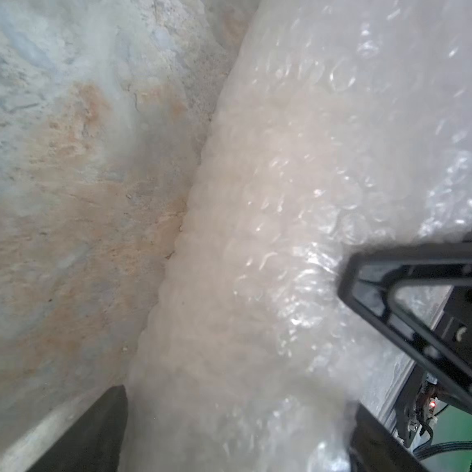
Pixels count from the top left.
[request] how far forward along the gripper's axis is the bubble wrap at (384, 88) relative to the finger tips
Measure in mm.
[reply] Around 21 mm.
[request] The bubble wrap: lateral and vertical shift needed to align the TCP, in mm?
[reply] Right: 42 mm; up: 87 mm.
